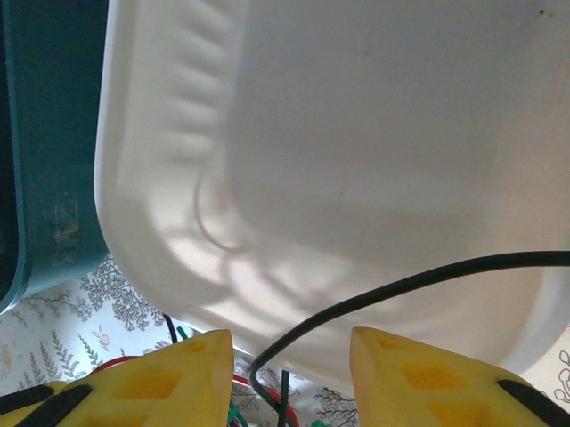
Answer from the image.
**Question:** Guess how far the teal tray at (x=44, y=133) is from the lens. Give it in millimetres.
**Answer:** Around 168 millimetres

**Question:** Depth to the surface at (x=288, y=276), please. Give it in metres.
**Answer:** Around 0.181 metres

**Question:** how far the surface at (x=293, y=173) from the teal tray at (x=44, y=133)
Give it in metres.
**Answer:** Around 0.123 metres

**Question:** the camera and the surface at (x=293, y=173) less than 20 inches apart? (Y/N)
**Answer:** Y

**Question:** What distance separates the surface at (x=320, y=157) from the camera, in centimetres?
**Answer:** Around 16.7 centimetres

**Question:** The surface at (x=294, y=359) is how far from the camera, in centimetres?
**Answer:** Around 11.3 centimetres

